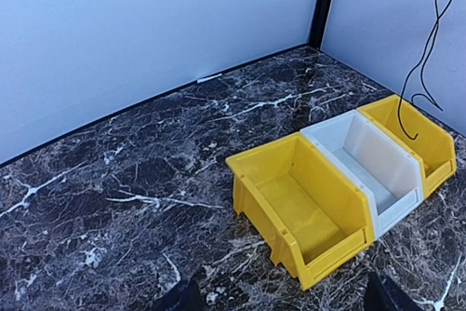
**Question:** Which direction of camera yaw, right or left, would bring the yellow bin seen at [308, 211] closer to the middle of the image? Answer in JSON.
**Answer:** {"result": "right"}

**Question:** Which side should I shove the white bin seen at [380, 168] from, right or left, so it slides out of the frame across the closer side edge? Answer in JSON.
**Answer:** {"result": "left"}

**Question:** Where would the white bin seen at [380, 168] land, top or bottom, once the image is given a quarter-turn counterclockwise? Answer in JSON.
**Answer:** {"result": "top"}

